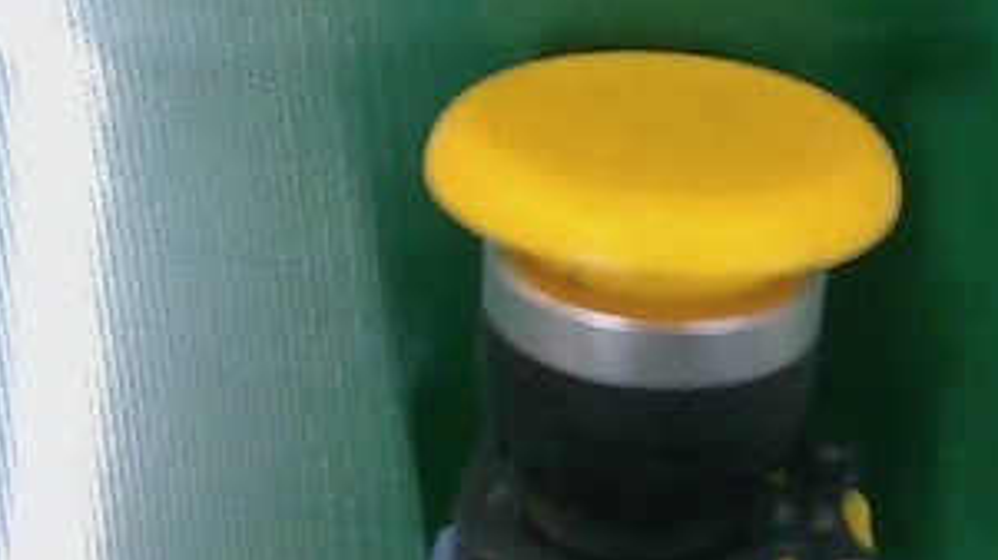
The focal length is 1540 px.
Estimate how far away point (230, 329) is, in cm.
15.3
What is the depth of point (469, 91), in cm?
14.7
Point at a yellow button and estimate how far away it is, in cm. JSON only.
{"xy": [671, 187], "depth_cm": 12.6}
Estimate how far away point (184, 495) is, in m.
0.16
